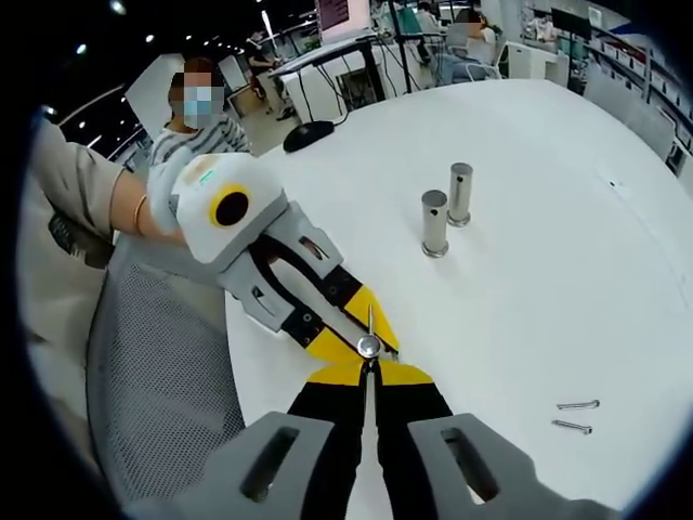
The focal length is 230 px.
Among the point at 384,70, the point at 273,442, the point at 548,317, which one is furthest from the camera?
the point at 384,70

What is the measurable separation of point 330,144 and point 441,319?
356 millimetres

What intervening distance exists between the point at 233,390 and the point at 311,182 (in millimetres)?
305

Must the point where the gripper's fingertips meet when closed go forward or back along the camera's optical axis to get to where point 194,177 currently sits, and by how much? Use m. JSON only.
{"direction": "back", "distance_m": 0.036}

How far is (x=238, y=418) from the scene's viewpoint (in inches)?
7.36

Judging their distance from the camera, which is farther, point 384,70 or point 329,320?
point 384,70

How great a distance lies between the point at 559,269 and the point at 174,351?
0.406 meters

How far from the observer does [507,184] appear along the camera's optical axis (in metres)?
0.230

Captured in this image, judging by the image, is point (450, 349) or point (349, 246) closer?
point (450, 349)

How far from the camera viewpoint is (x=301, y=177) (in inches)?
13.48

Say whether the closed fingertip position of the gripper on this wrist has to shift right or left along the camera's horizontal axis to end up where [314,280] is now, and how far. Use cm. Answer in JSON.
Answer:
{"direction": "left", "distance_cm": 3.6}

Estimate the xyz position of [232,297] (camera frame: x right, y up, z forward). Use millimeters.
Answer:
(-160, -45, 247)

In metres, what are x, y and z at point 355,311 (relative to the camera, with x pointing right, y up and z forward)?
(-0.004, -0.033, 0.147)

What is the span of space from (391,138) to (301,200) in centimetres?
18.5

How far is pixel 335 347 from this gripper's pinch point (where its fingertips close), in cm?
2.5

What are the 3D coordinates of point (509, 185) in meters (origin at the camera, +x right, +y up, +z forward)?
(0.181, 0.092, 0.228)

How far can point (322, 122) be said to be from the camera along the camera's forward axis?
40.2 centimetres

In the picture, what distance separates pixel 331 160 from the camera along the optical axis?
0.346m

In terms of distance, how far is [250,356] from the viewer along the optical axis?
198 mm

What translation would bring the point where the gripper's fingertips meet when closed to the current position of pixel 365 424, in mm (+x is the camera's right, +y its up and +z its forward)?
(-1, -63, 17)

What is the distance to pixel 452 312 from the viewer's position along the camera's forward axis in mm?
175

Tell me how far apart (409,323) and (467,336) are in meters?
0.049

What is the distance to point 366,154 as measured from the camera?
331 millimetres

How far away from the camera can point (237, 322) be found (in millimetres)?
224

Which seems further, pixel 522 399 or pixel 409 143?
pixel 409 143

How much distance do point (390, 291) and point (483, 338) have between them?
0.090 meters

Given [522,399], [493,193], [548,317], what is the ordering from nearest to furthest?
1. [522,399]
2. [548,317]
3. [493,193]
